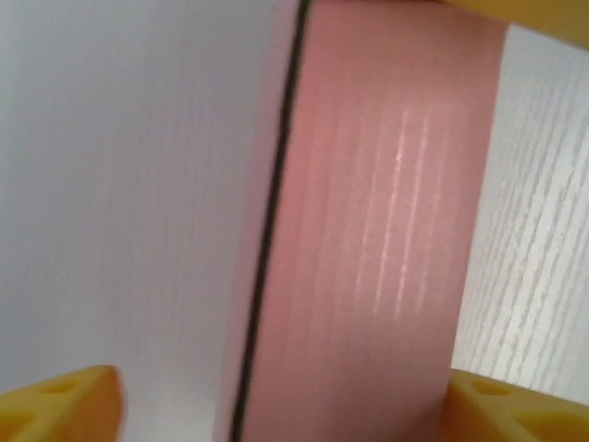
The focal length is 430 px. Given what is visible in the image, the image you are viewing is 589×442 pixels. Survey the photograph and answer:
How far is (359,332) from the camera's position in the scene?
0.272 feet

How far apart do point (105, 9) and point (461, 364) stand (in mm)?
219

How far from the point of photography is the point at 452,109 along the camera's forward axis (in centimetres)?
8.0

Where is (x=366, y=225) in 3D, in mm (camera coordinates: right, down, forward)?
(13, 1, 80)

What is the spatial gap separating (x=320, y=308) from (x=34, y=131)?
179mm

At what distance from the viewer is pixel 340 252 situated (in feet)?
0.26

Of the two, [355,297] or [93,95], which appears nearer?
[355,297]

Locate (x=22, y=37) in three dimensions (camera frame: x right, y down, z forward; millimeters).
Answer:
(-125, -84, 190)

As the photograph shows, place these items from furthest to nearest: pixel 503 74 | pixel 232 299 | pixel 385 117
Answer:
pixel 232 299, pixel 503 74, pixel 385 117

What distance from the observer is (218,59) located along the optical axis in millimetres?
184

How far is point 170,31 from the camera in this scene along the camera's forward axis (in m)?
0.18

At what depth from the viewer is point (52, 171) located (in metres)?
0.19

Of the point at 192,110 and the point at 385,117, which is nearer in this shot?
the point at 385,117

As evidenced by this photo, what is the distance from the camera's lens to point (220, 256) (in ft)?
0.63

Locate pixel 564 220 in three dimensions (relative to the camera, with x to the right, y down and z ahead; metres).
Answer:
(0.107, 0.000, 0.174)

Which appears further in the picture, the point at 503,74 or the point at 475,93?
the point at 503,74

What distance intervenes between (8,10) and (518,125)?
227 millimetres

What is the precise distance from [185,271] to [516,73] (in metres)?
0.16

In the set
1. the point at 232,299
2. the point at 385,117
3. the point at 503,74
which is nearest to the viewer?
the point at 385,117

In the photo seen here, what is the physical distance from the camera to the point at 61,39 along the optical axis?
18.8cm

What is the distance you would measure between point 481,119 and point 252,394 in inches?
2.63

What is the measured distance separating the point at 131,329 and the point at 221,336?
4.4 cm

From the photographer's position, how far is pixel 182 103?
7.34 inches
